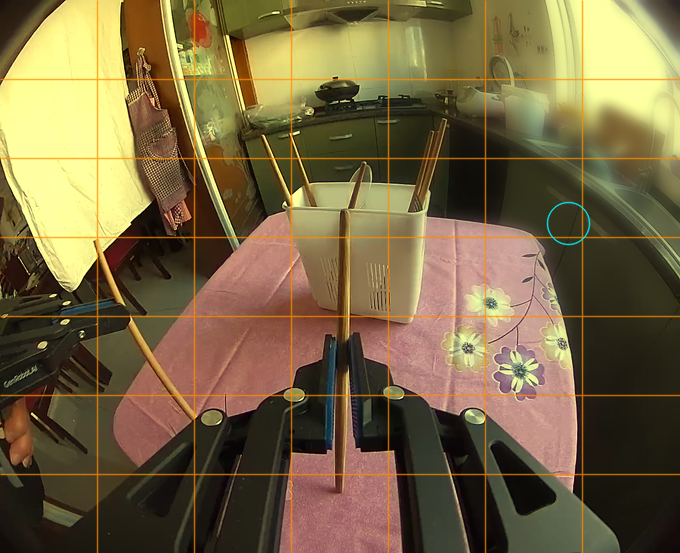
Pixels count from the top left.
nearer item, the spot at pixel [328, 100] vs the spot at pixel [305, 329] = spot at pixel [305, 329]
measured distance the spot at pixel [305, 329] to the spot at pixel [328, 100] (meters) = 1.80
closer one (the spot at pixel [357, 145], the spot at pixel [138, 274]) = spot at pixel [357, 145]
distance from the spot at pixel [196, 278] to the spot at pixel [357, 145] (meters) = 1.46
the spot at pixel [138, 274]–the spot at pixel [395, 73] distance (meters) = 2.82
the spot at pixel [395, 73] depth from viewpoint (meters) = 1.61
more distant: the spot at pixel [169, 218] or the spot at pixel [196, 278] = spot at pixel [196, 278]
